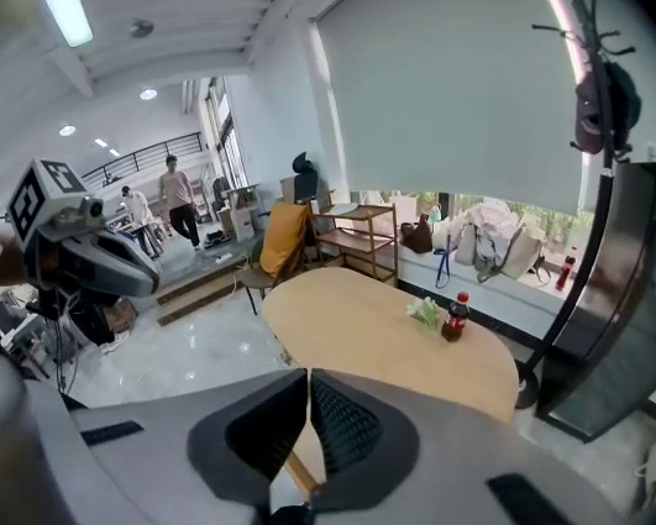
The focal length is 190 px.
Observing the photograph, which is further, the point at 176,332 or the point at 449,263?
the point at 176,332

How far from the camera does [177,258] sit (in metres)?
2.60

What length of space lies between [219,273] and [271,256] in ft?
3.83

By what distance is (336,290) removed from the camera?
0.83 meters

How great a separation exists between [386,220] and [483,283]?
2.936 ft

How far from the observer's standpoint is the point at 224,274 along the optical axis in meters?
2.03

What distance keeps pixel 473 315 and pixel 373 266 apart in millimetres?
750

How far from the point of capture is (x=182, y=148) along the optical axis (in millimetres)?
3716

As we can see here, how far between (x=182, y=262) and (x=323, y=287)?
267.4 centimetres

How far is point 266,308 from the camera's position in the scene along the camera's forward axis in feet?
2.57

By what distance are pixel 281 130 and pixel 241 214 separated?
132.1cm

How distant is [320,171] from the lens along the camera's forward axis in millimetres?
1717

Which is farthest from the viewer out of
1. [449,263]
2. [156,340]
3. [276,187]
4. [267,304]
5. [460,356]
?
[276,187]

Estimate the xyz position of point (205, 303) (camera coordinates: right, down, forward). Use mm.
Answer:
(-1283, 415, 1693)

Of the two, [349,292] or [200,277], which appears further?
[200,277]

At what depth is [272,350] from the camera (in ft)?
3.64

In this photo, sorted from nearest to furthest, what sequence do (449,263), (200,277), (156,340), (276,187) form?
(449,263) < (156,340) < (200,277) < (276,187)

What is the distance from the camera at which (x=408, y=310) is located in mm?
626

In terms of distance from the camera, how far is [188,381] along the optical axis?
88.7cm

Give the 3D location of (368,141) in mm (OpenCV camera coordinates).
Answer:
(352, -1021, 1438)

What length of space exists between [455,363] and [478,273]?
694 mm

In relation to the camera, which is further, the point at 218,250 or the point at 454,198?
the point at 218,250

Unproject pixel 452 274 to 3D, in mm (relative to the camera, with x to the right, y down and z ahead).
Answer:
(803, 68, 1091)
